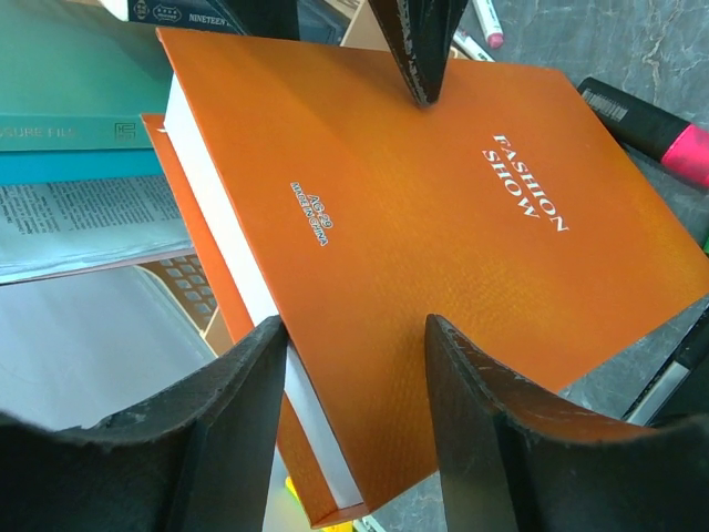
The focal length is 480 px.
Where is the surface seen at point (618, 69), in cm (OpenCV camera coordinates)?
(17.8, -13.3, 31.8)

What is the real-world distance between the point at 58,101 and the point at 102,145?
0.107 ft

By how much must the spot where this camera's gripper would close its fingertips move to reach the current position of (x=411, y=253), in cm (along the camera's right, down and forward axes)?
(2.0, -2.4, 2.0)

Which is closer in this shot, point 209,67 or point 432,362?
point 432,362

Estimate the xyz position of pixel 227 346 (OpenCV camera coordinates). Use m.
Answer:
(-0.116, 0.074, 0.442)

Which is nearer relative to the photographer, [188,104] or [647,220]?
[188,104]

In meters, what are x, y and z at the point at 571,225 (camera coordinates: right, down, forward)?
(0.103, -0.019, 0.225)

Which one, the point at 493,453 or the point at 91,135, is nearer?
the point at 493,453

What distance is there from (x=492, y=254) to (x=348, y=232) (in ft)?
0.205

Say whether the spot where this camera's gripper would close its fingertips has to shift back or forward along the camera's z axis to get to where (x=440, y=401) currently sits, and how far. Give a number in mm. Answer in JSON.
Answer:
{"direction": "back", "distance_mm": 32}

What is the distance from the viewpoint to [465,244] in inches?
7.25

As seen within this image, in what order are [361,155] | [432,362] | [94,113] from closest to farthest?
[432,362] → [361,155] → [94,113]

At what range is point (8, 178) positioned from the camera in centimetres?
27.5

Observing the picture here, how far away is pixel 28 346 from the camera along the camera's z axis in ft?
1.870

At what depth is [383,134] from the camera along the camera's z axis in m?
0.196

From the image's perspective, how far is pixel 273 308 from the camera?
0.143 meters

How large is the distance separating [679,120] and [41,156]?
38.2 centimetres

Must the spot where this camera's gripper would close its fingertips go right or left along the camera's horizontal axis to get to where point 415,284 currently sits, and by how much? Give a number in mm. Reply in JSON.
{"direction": "right", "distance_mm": 20}

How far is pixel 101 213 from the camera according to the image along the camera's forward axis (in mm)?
376

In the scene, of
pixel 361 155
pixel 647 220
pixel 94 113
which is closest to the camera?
pixel 361 155

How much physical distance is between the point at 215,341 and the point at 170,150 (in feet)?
0.930

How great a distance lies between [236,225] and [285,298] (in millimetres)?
33

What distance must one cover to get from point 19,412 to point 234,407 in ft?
1.734

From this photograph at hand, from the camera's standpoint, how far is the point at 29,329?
1.952 ft

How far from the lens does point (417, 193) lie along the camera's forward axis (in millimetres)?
187

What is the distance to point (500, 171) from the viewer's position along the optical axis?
22.1 cm

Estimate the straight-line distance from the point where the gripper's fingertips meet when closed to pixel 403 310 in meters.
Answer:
0.017
